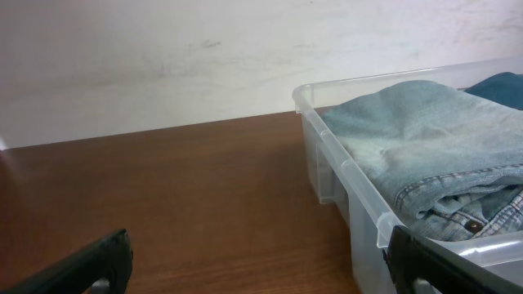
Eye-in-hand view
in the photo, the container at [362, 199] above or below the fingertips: above
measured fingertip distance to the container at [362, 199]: 0.092 m
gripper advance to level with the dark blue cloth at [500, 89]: 0.270 m
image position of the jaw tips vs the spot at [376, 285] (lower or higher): higher
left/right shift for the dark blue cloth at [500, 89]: 0.309 m to the right
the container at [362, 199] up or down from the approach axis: down
